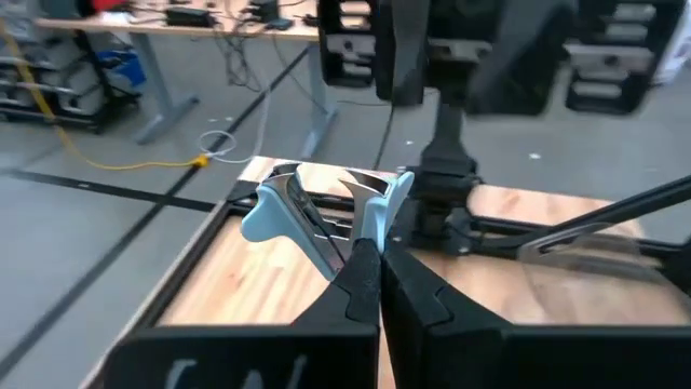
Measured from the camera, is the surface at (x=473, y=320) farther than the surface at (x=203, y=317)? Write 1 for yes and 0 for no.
0

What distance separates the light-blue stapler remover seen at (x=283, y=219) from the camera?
12.6 cm

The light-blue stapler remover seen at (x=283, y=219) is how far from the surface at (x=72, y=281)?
196.0 cm

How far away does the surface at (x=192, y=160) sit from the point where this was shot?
230.7 cm

